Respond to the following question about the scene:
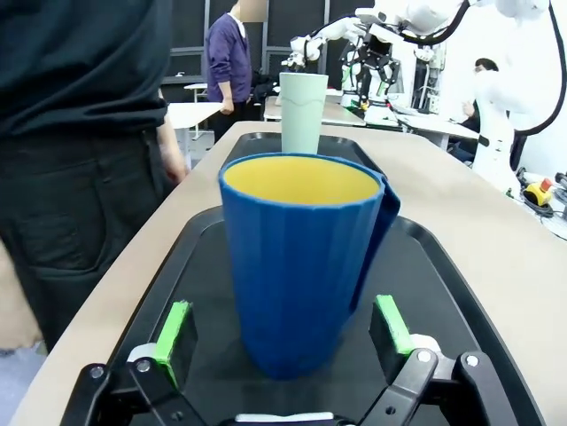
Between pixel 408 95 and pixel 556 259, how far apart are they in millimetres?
3152

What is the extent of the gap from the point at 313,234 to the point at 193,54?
15.708 feet

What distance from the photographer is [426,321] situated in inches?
8.83

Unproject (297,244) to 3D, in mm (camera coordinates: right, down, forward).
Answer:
(6, 10, 125)

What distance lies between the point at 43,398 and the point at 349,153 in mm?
638

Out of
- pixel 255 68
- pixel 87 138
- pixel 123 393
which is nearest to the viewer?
pixel 123 393

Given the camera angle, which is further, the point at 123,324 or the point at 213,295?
the point at 213,295

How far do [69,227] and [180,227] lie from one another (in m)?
0.131

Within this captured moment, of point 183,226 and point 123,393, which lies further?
point 183,226

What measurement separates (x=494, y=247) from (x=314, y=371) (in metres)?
0.295

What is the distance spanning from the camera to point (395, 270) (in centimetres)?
28.7

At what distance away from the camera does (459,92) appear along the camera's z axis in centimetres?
375.2

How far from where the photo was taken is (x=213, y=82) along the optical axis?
1.985 meters

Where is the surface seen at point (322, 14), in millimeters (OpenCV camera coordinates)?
(555, -2890, 3897)

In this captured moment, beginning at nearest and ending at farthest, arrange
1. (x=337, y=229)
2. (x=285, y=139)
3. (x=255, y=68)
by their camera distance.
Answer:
1. (x=337, y=229)
2. (x=285, y=139)
3. (x=255, y=68)

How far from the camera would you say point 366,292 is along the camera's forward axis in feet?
0.843

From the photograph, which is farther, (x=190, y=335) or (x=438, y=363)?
(x=190, y=335)

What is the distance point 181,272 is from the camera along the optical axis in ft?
0.877

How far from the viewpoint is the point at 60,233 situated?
0.968ft

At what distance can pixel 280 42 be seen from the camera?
4.105 m

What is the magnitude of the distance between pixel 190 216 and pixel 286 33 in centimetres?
452.5

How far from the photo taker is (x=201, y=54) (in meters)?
4.090

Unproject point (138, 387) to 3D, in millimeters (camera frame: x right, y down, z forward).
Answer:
(-44, 52, 82)
